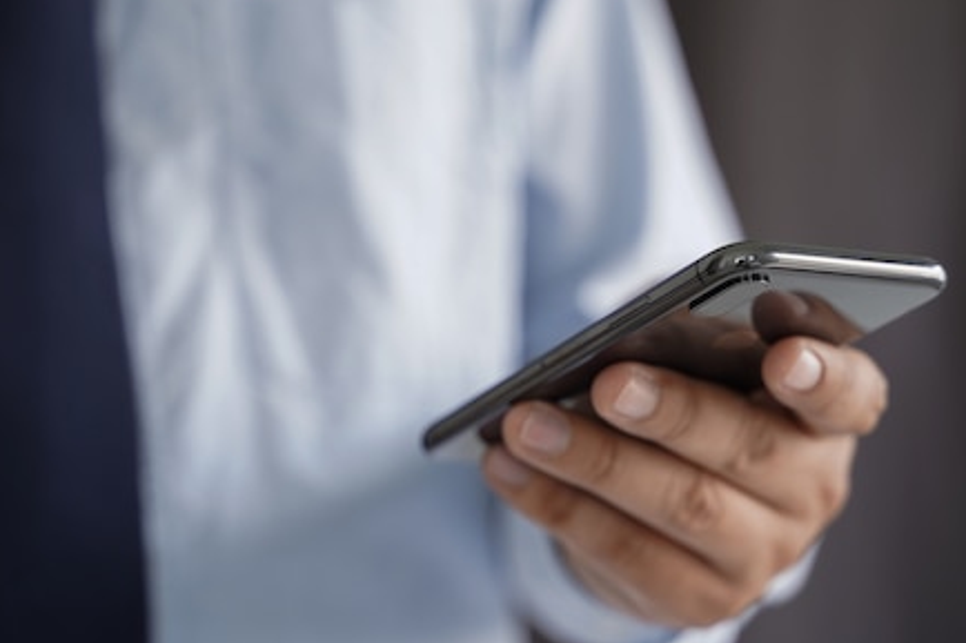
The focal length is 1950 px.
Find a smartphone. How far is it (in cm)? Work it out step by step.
Pixel: (708, 328)
Opposite edges: (428, 430), (935, 261)
Size in the image = sqrt((935 - 428)^2 + (430 - 261)^2) = 534 px
True size ≈ 13.2 cm
Depth = focal length * true size / size in the image = 1950 * 13.2 / 534 = 48.2 cm
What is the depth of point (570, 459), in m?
0.520
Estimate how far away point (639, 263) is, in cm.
68.3
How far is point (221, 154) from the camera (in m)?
0.606
